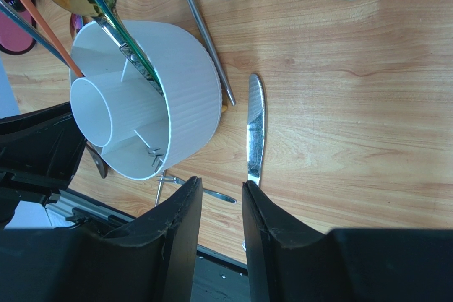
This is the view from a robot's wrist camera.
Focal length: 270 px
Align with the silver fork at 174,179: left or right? left
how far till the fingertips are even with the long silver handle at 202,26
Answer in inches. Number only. 7.4
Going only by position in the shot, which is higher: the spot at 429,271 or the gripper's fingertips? The gripper's fingertips
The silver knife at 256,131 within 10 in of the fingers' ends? Yes
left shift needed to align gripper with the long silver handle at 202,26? Yes
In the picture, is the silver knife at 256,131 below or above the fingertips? Above
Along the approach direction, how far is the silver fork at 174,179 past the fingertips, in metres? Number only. 0.134
